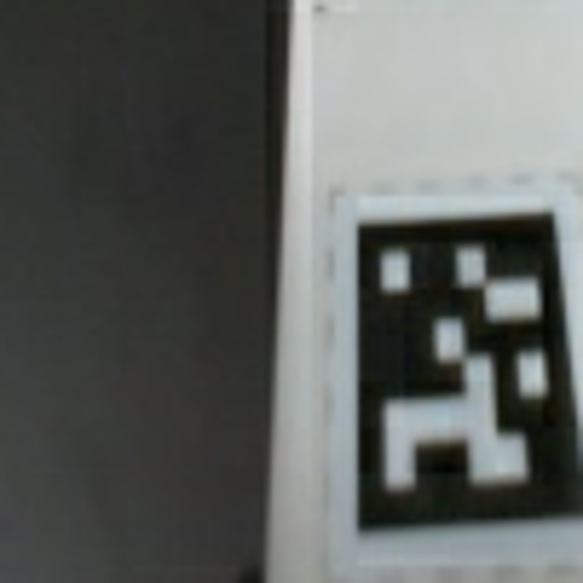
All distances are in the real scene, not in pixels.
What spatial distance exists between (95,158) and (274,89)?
0.038m

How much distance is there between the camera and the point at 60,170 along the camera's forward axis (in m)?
0.197

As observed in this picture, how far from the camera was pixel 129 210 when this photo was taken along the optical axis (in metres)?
0.197

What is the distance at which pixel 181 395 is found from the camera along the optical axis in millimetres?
201

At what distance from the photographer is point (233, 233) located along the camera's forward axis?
195mm

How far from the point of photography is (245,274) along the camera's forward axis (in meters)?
0.196

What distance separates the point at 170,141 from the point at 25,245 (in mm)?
33

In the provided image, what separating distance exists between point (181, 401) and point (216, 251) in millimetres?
20

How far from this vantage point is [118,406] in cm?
20.3

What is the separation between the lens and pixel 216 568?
0.205 meters

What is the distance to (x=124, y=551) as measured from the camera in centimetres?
20.7

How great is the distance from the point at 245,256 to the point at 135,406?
30 millimetres

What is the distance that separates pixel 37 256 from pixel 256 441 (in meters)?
0.051

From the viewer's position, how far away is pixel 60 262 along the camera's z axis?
20.0 centimetres

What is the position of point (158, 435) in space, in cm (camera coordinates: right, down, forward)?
(-2.8, 1.7, 20.3)

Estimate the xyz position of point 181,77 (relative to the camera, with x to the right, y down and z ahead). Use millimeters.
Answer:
(-23, -25, 192)

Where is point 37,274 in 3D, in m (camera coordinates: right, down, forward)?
(-0.053, -0.002, 0.201)
